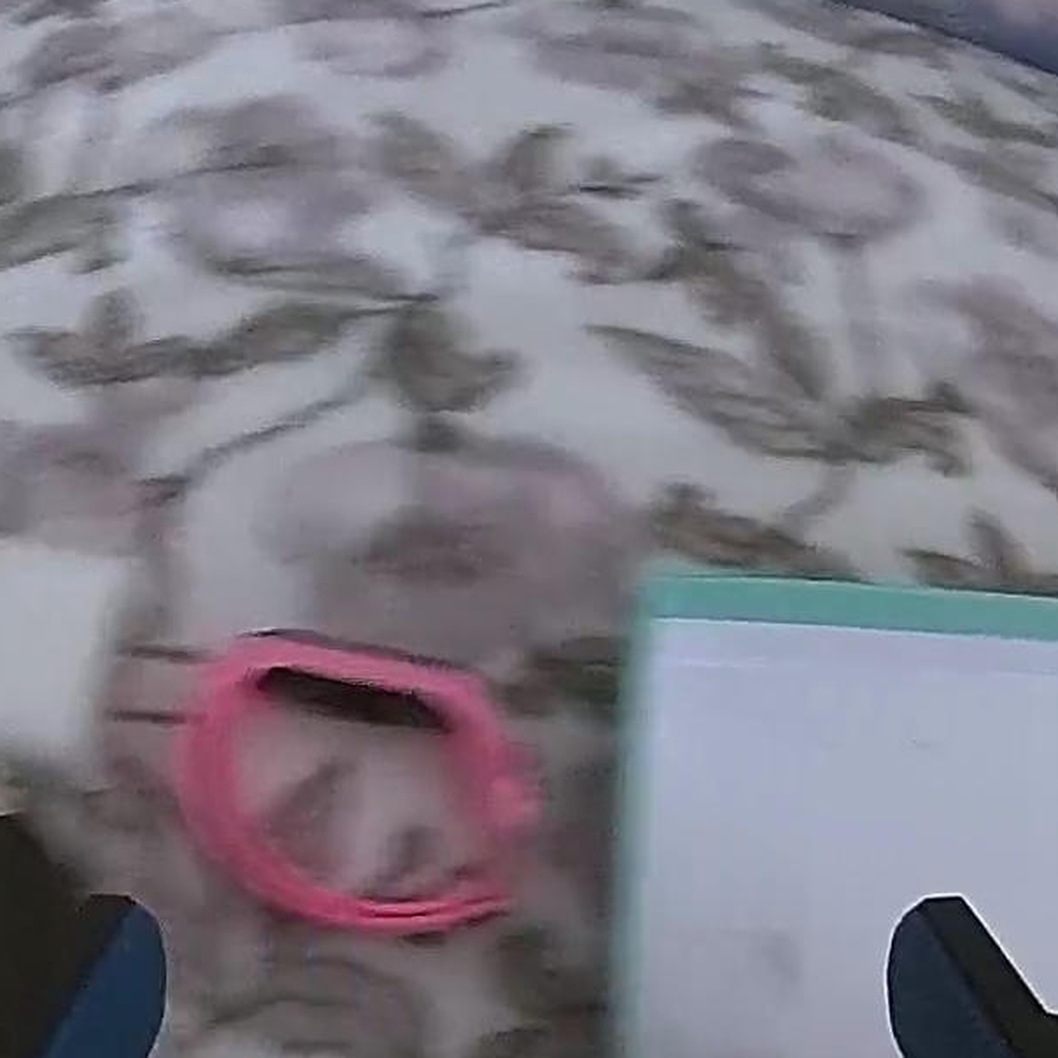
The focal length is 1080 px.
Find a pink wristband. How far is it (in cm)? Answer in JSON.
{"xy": [207, 761], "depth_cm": 17.7}
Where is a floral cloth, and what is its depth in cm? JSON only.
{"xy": [372, 277], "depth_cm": 24.5}
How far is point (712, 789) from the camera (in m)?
0.200
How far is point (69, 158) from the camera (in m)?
0.254
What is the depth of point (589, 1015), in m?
0.182
